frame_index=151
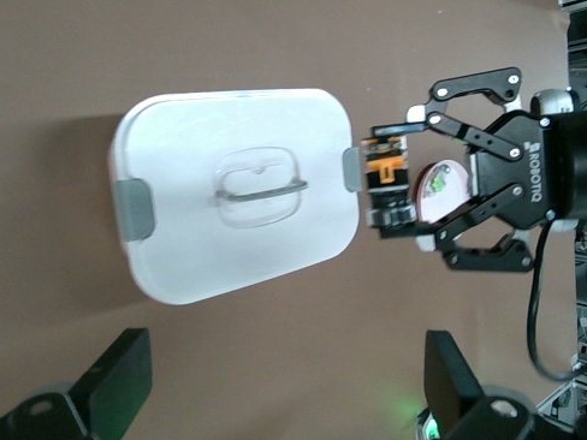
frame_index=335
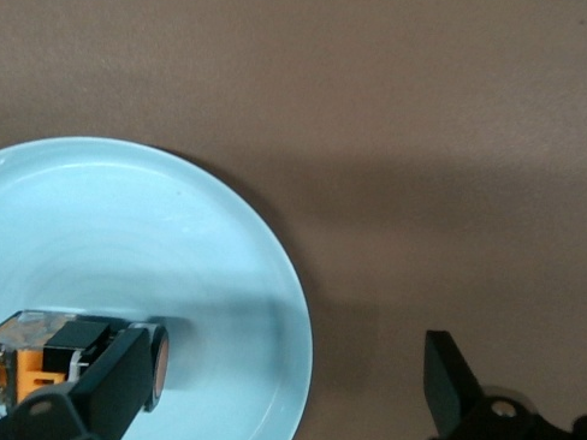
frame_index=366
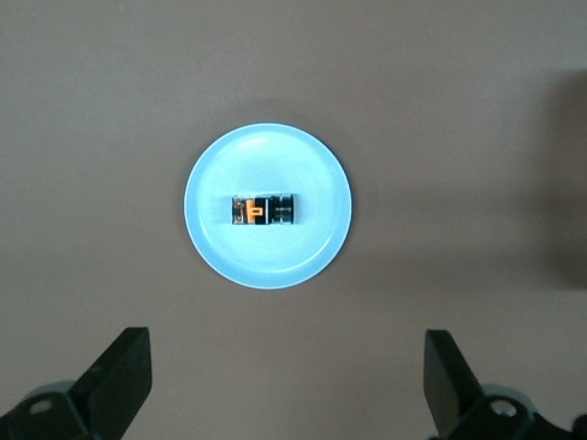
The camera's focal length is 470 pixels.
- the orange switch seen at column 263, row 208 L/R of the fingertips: Left
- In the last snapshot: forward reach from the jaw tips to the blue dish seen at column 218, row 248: 14.5 in
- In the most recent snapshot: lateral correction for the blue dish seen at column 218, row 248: Left 4.1 in
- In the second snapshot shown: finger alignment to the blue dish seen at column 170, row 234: Left 2.2 in; up 1.3 in
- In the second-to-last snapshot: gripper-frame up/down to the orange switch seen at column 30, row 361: Down 0.3 in
